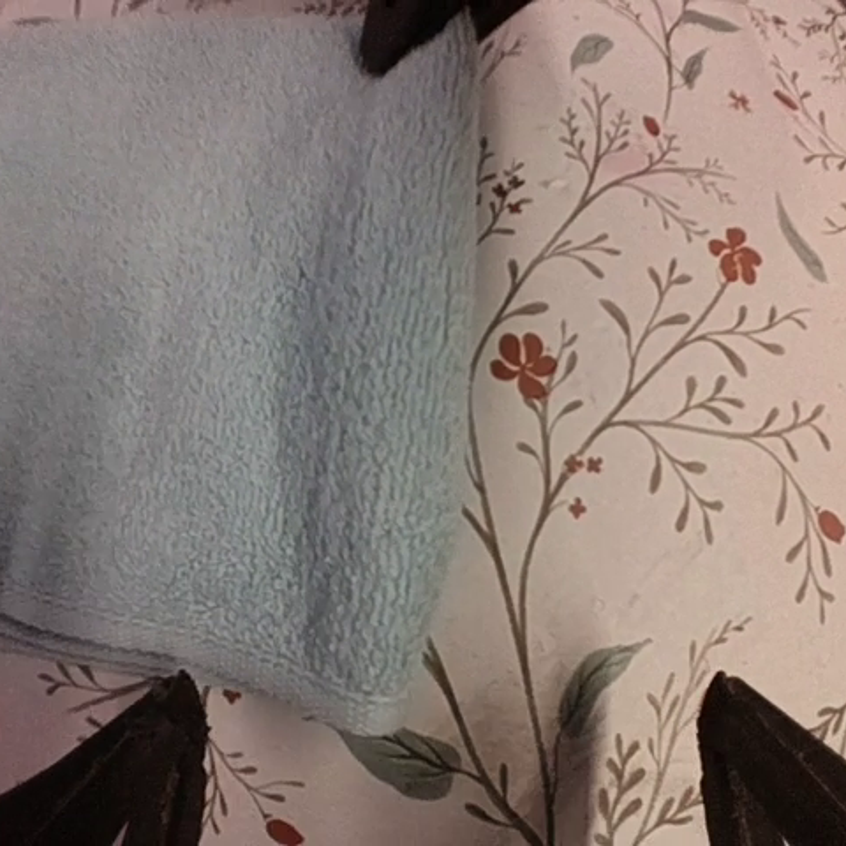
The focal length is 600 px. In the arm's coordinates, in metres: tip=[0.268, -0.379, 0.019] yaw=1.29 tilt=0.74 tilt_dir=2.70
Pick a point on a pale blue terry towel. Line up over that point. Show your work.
Pale blue terry towel: pixel (184, 238)
Spot straight below the gripper: (439, 697)
Gap right in the image ≈ -0.064 m
Gap up in the image ≈ 0.101 m
Image right, in the arm's axes = (cos(yaw), sin(yaw)) = (cos(1.29), sin(1.29)) = (0.277, 0.961)
Image up, in the arm's axes = (-sin(yaw), cos(yaw)) = (-0.961, 0.277)
Move = gap right * image right + gap up * image up = -0.064 * (0.277, 0.961) + 0.101 * (-0.961, 0.277) = (-0.115, -0.034) m
New position = tip + move = (0.268, -0.379) + (-0.115, -0.034) = (0.153, -0.413) m
Distance to move = sqrt((-0.115)^2 + (-0.034)^2) = 0.120 m
Lined up before moving (within 0.02 m)? 0.120 >= 0.02, so no
